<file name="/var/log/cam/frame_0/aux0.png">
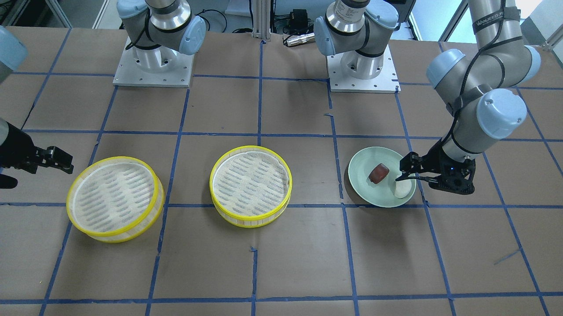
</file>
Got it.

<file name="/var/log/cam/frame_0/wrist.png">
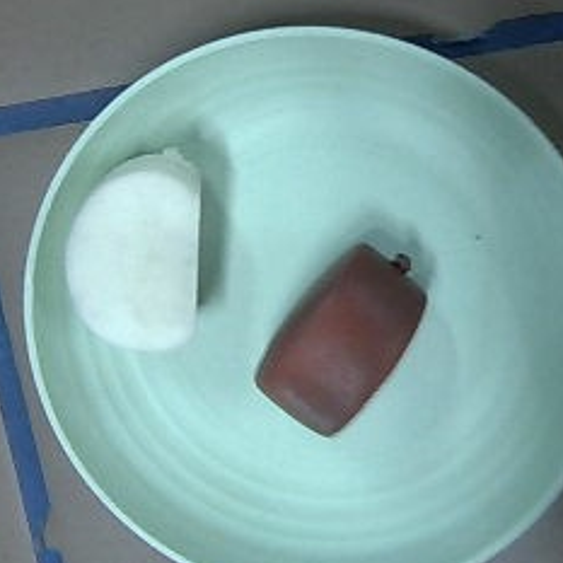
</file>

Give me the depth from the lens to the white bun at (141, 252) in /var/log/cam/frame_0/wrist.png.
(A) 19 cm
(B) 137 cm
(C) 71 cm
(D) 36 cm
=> D
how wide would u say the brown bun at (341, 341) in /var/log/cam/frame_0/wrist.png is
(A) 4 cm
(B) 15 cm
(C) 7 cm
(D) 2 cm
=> A
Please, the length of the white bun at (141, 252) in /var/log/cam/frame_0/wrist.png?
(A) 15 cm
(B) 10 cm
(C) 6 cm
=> C
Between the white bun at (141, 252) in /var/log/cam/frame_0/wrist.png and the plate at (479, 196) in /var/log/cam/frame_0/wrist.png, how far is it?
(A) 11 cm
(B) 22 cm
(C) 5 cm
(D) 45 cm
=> A
